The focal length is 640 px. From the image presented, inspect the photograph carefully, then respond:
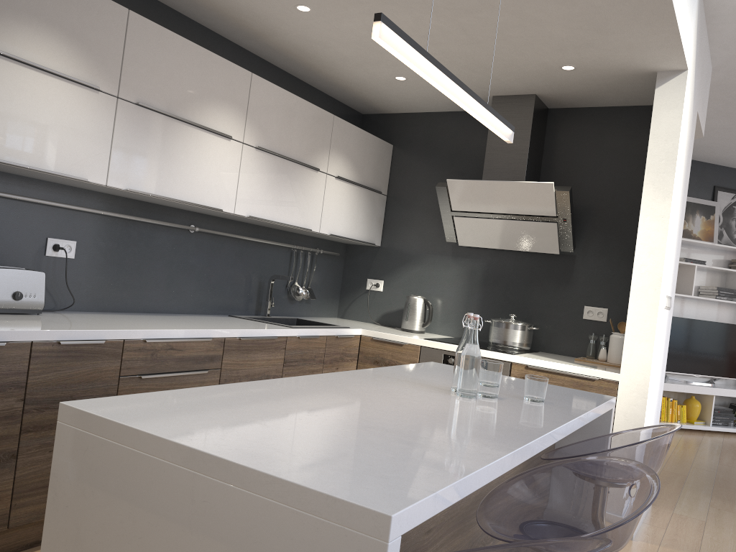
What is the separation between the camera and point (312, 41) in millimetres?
3653

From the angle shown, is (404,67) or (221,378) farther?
(404,67)

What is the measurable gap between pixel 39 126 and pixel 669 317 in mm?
3517

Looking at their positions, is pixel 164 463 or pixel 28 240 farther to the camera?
pixel 28 240

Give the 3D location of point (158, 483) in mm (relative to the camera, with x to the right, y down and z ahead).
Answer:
(-384, 380, 1168)

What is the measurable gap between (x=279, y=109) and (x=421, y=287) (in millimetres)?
1718

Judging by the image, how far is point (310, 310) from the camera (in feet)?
15.7

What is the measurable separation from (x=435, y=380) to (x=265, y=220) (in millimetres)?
1802

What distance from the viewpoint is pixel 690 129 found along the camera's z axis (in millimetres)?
3770

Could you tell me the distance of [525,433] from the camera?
1.61 metres

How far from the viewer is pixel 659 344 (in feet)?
11.7

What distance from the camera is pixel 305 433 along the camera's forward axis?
4.35 feet

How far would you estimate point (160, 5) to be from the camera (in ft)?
11.0

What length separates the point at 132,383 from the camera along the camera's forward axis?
2.72 metres

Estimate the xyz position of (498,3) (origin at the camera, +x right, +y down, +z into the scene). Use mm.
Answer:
(592, -1234, 2891)

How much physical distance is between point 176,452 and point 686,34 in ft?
10.4

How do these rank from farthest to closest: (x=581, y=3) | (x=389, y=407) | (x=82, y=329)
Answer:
(x=581, y=3) → (x=82, y=329) → (x=389, y=407)

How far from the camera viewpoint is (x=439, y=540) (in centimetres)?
162

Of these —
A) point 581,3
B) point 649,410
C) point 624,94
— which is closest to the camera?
point 581,3

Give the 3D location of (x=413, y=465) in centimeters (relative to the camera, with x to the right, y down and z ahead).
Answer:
(9, 35, 119)

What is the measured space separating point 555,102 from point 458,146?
2.53 feet

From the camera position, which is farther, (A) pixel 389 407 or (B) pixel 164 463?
(A) pixel 389 407

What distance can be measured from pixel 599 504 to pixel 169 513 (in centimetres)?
119
